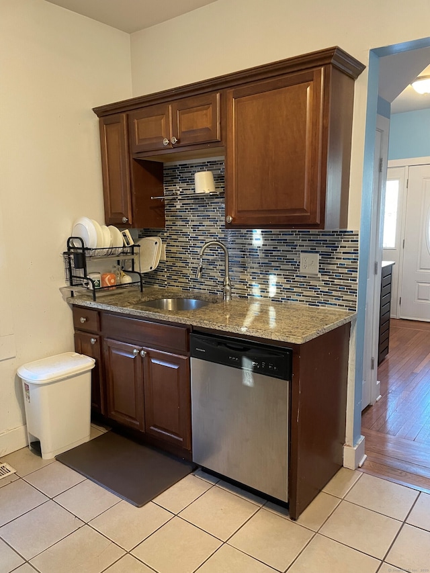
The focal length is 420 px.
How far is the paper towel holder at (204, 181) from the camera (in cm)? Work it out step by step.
Opposite edges: (205, 171), (205, 194)
Physical span ≈ 14.4 cm
Span in pixels = 194 - 171 = 23 px
Distance from the camera = focal length × physical span / span in pixels = 420 × 14.4 / 23 = 263.0 cm
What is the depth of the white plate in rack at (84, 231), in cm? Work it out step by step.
Opposite edges: (84, 217), (84, 247)
Physical span ≈ 19.9 cm
Span in pixels = 247 - 217 = 30 px
Distance from the camera = focal length × physical span / span in pixels = 420 × 19.9 / 30 = 278.6 cm
